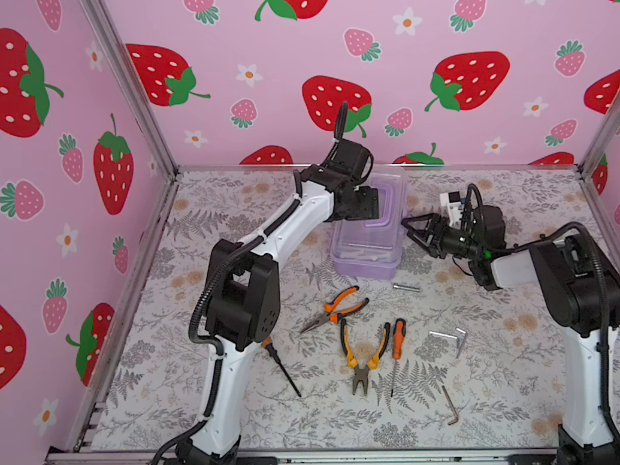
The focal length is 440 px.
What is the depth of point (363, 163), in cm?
81.9
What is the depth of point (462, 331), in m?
0.929
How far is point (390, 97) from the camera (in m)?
1.107
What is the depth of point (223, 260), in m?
0.576
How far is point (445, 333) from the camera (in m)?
0.930
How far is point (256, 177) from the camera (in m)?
1.224
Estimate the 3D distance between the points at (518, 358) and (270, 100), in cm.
83.3
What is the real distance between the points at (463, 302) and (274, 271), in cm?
55.3
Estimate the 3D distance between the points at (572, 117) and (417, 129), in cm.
41.1
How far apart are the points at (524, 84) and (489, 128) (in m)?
0.149
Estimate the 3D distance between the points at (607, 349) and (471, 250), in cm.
34.5
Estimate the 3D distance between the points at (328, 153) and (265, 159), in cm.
49.9
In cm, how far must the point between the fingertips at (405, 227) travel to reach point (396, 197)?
7.3
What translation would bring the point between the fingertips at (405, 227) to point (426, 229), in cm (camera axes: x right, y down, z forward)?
3.8, 0.2, -7.4
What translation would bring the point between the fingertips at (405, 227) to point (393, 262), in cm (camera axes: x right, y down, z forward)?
-3.2, 7.4, -5.5
